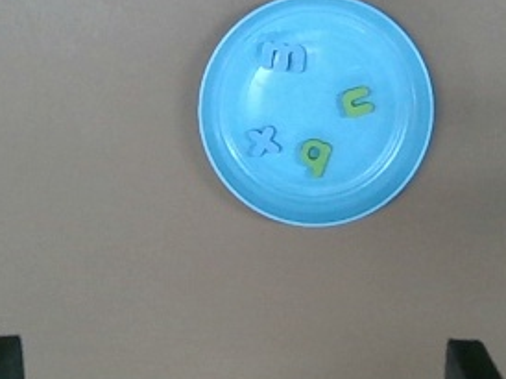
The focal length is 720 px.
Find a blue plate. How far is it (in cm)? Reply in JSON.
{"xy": [316, 91], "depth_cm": 62.7}
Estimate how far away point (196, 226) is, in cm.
64.5
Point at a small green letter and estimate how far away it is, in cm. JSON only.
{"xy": [316, 152], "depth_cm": 63.2}
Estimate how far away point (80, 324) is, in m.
0.656
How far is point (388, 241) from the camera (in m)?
0.646
